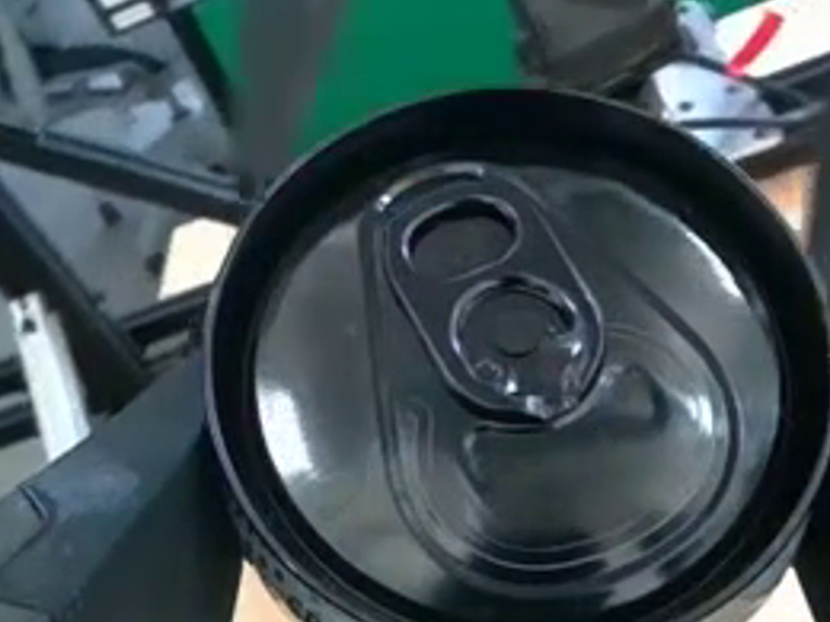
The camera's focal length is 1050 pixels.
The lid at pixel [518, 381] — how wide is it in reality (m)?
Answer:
Approximately 0.042 m
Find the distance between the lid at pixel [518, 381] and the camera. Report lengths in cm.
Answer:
Approximately 8.5 cm
